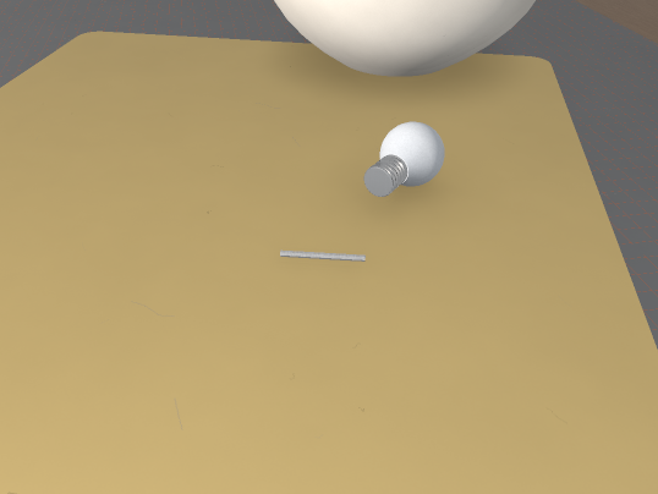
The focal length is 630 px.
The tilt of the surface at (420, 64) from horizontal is 38°.
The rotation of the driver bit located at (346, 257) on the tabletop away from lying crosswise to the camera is 3°.
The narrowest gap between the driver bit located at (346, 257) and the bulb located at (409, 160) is 42 mm.
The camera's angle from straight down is 55°.
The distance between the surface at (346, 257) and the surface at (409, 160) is 68 mm.
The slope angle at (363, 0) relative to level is 77°.
